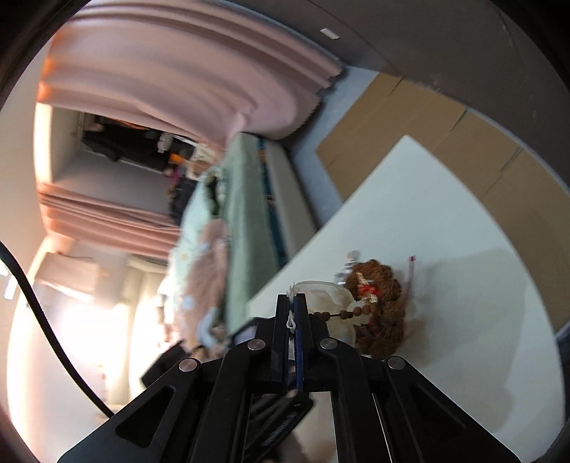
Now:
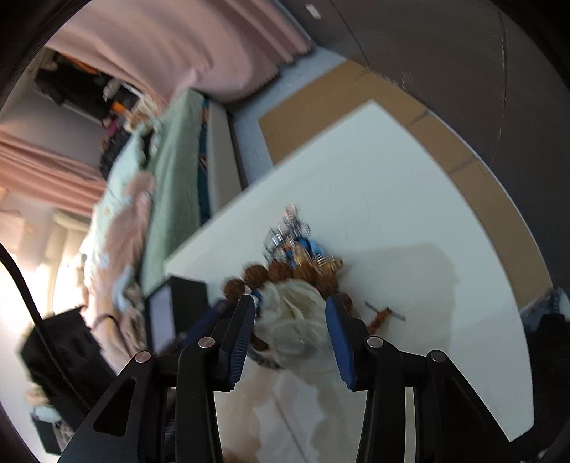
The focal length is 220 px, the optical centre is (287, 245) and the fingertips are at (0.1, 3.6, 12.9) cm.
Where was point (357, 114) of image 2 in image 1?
[397, 145]
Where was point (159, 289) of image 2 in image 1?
[244, 328]
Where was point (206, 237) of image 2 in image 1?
[285, 277]
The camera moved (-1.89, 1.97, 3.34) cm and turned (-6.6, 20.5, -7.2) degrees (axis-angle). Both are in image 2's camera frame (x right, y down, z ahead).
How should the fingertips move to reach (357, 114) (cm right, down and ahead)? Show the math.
Same point in image 1: (397, 145)
Lens distortion: too large to triangulate
Depth by eye ≈ 20.2 cm
Right of the camera ≈ 7.7 cm
Down from the camera ≈ -14.5 cm
Offset = (right, down, depth) - fingertips = (7.7, -14.5, 20.2) - (0.1, 3.6, 12.9) = (7.6, -18.1, 7.3) cm
Between the fingers? no
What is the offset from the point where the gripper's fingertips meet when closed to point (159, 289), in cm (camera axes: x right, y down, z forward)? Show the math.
Same point in image 1: (244, 328)
Lens distortion: too large to triangulate
Depth by eye ≈ 24.9 cm
Right of the camera ≈ -16.9 cm
Down from the camera ≈ 5.8 cm
Offset = (right, down, depth) - fingertips = (-16.9, 5.8, 24.9) - (0.1, 3.6, 12.9) = (-17.0, 2.2, 12.0) cm
Between the fingers? no
